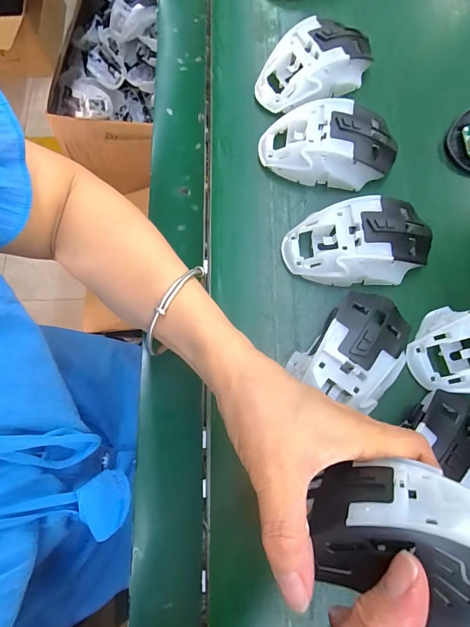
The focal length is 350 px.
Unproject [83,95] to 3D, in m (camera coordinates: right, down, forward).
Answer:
(-0.312, -0.449, 0.715)

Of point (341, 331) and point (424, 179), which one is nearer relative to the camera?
point (341, 331)

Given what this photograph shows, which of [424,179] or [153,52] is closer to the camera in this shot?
[424,179]

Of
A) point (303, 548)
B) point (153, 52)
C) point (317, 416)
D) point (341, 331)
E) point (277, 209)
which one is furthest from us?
point (153, 52)

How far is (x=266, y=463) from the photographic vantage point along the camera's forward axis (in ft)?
0.52

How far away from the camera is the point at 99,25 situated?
0.74 metres

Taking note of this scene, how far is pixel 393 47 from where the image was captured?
41.2 centimetres

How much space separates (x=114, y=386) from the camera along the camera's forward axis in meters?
0.39

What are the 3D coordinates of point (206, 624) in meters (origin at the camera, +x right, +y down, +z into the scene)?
(-0.020, 0.213, 0.239)

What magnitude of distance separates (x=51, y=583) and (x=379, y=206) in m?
0.43

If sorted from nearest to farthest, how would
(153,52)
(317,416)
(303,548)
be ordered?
(303,548) < (317,416) < (153,52)

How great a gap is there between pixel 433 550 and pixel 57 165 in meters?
0.32

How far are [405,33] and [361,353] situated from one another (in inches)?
15.72

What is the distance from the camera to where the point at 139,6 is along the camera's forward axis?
0.69m

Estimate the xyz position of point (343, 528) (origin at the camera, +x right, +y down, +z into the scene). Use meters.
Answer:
(0.046, 0.091, 0.147)

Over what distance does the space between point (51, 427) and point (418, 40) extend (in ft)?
1.76

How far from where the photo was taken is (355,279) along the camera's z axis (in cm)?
28.1

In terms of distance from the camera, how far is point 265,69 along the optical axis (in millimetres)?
323

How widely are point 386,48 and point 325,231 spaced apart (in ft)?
0.99

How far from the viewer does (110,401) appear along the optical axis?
38.3cm

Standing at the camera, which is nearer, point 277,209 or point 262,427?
point 262,427

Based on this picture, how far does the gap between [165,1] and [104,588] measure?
2.079ft

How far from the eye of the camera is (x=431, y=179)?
1.720 feet
